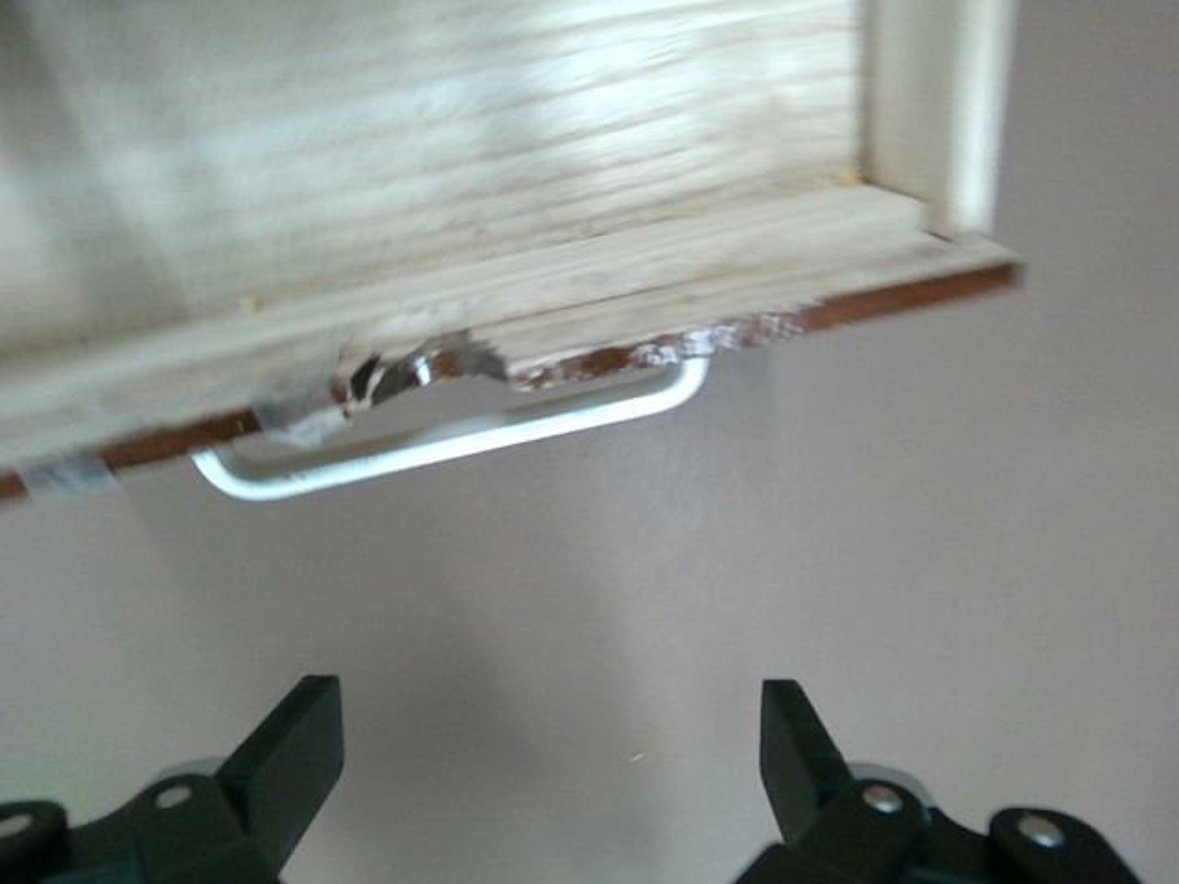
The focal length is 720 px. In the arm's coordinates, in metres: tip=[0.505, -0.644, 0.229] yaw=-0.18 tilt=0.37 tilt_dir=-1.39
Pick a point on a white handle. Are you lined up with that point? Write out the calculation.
White handle: at (247, 479)
Where the gripper would land: (514, 382)
Gap right in the picture: about -0.125 m
Gap up in the picture: about -0.020 m
Picture right, in the arm's axes = (cos(yaw), sin(yaw)) = (cos(-0.18), sin(-0.18)) = (0.984, -0.179)
Picture up, in the arm's axes = (-sin(yaw), cos(yaw)) = (0.179, 0.984)
Move = gap right * picture right + gap up * picture up = -0.125 * (0.984, -0.179) + (-0.020) * (0.179, 0.984) = (-0.127, 0.003) m
New position = tip + move = (0.505, -0.644) + (-0.127, 0.003) = (0.378, -0.641) m
Distance to move = sqrt((-0.127)^2 + 0.003^2) = 0.127 m
Lined up (within 0.02 m)? 0.127 >= 0.02, so no
